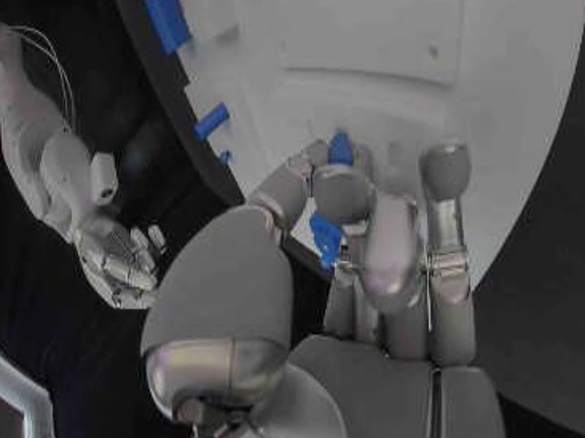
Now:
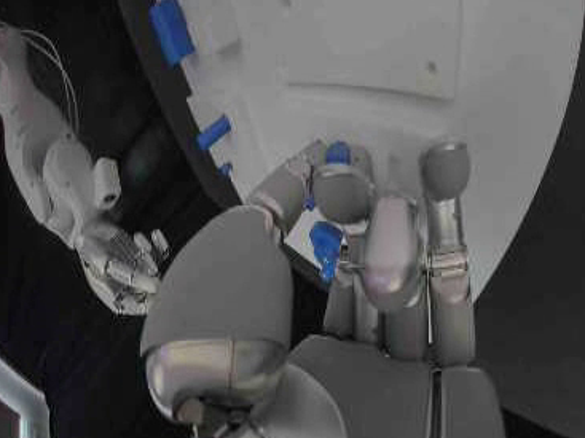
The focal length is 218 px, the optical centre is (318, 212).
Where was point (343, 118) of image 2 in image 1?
[343, 104]
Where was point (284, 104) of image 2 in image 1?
[283, 90]
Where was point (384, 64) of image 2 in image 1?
[385, 49]
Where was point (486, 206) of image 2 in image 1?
[487, 193]
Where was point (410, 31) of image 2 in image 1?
[411, 15]
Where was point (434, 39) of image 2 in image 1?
[435, 23]
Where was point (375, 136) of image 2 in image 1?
[375, 121]
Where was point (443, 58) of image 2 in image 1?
[445, 43]
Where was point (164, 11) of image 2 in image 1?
[161, 0]
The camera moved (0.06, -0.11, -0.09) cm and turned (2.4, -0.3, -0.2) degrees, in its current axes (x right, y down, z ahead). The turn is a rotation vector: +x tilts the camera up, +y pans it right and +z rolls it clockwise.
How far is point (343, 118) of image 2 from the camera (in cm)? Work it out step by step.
In image 1: (343, 104)
Lens distortion: too large to triangulate
Estimated depth ~ 12.9 cm
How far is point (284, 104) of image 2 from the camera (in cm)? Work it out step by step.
In image 1: (283, 90)
Lens distortion: too large to triangulate
Estimated depth ~ 16.3 cm
